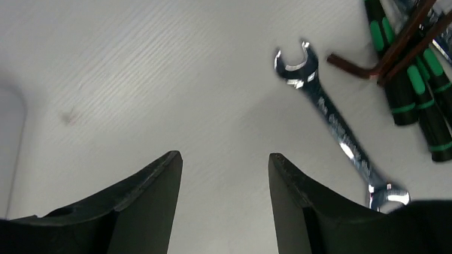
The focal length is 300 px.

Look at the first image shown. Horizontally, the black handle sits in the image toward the right.
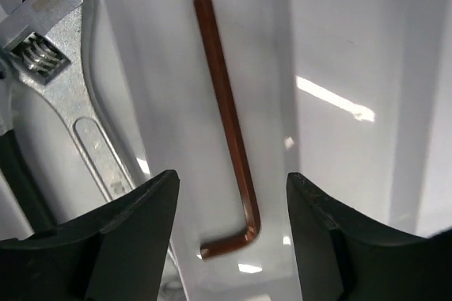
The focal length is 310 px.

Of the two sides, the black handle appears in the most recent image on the left.
